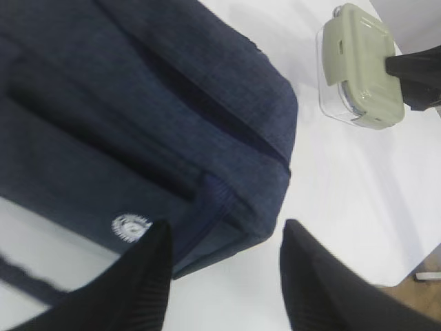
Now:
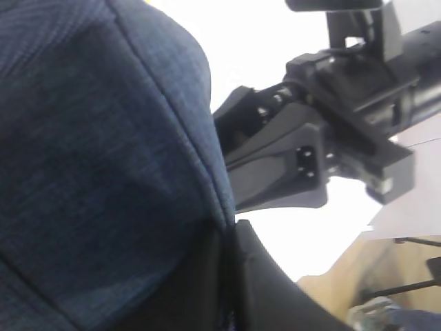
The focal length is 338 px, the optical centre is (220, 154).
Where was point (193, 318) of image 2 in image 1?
on the gripper
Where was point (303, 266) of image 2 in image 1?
[383, 274]
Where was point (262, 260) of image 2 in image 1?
on the gripper
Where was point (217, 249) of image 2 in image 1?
on the gripper
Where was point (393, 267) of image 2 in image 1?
out of view
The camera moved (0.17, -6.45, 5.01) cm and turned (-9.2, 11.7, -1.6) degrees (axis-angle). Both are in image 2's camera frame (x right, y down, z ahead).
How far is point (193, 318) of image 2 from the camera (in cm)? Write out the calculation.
Same point in image 1: it moves with the camera, so can't triangulate
Depth ≈ 6.4 cm
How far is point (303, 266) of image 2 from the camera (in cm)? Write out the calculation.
Same point in image 1: (383, 274)
Lens distortion: small
Without the rotation = (383, 274) rotated by (9.2, -11.7, 1.6) degrees = (297, 213)
Disparity in y = 213 - 266 = -53 px
Pixels from centre = 213 - 154 = 59 px
Depth = (focal length * move down - pixels from centre * move ahead) / disparity = (338 * (-6.45) - 59 * 5.01) / (-53) = (-2180.1 - 295.59) / (-53) = -2475.69 / (-53) = 46.7 cm
